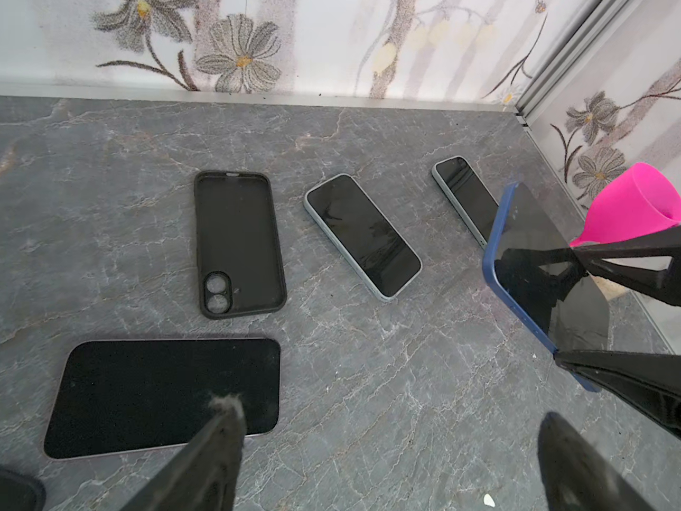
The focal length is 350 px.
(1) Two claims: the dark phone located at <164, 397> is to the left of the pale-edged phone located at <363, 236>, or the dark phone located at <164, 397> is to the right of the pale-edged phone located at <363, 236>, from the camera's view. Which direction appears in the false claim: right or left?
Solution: Right.
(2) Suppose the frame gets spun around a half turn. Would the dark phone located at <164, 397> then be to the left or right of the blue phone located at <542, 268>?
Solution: Right.
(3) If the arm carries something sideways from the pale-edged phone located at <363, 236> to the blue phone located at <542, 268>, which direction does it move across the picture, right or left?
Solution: Right.
